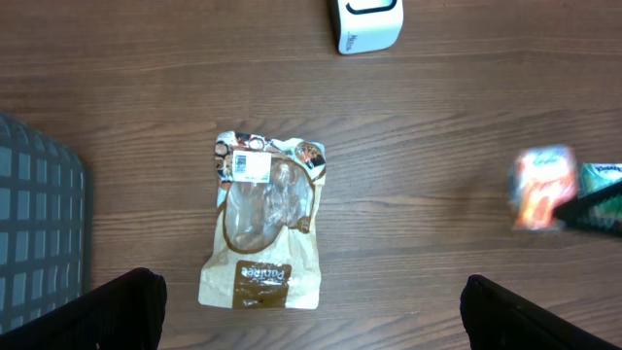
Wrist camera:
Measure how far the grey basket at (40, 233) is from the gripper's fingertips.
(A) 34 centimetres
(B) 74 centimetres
(A) 34 centimetres
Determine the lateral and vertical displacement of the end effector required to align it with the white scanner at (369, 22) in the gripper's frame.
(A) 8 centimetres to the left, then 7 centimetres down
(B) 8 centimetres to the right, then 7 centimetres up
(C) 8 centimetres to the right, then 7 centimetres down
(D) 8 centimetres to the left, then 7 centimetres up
(B) 8 centimetres to the right, then 7 centimetres up
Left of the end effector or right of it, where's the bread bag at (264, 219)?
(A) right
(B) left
(B) left
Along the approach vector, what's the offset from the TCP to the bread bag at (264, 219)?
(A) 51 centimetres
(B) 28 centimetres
(B) 28 centimetres
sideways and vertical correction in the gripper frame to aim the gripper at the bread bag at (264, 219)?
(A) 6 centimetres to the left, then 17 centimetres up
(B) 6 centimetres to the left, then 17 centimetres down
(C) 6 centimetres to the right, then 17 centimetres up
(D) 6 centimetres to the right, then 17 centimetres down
(B) 6 centimetres to the left, then 17 centimetres down
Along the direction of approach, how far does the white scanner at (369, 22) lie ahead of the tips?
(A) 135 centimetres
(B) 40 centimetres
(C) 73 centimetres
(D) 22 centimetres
(B) 40 centimetres
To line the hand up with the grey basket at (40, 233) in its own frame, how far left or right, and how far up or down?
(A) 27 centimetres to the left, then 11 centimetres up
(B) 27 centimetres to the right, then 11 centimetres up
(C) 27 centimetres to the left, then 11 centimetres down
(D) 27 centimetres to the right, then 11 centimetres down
(C) 27 centimetres to the left, then 11 centimetres down
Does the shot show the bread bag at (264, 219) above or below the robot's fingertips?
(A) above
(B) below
(A) above
